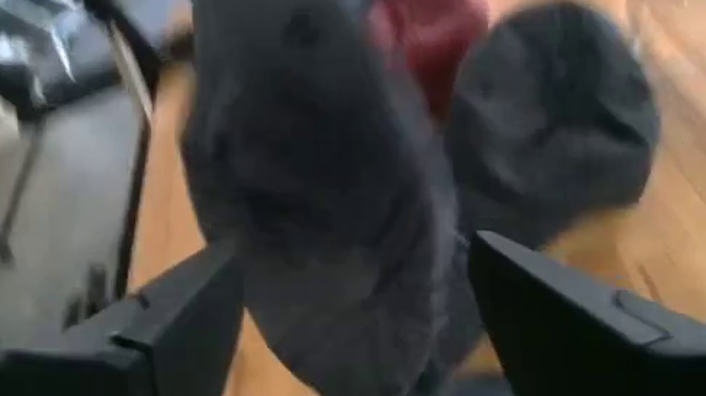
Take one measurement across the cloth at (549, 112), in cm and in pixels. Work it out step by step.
True size ≈ 19.2 cm
Edges: (533, 6), (567, 226)
Apparent size = √((567 − 533)² + (226 − 6)²) = 223 px
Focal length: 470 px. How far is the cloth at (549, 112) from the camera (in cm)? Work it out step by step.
Depth = focal length × true size / apparent size = 470 × 19.2 / 223 = 40.5 cm
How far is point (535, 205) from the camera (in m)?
0.371
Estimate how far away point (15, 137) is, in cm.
278.9
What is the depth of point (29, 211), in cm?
227.7
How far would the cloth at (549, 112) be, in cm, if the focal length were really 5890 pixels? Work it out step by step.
Depth = focal length × true size / apparent size = 5890 × 19.2 / 223 = 507.1 cm
